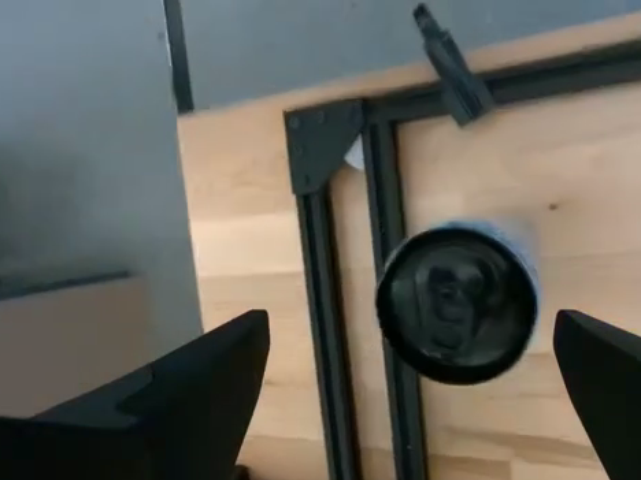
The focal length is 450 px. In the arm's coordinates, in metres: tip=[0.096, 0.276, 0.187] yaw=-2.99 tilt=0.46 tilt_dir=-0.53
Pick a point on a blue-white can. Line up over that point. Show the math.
Blue-white can: at (458, 301)
Where the gripper would land: (446, 296)
Error right in the image ≈ 0.005 m
Error up in the image ≈ -0.001 m
Image right, in the arm's axes = (cos(yaw), sin(yaw)) = (cos(-2.99), sin(-2.99)) = (-0.989, -0.151)
Image up, in the arm's axes = (-sin(yaw), cos(yaw)) = (0.151, -0.989)
Move = error right * image right + error up * image up = 0.005 * (-0.989, -0.151) + (-0.001) * (0.151, -0.989) = (-0.005, 0.000) m
Goal = tip + move = (0.096, 0.276) + (-0.005, 0.000) = (0.091, 0.276) m
Distance to move = sqrt((-0.005)^2 + 0.000^2) = 0.005 m
Lined up before the move (within 0.02 m)? 0.005 < 0.02, so yes
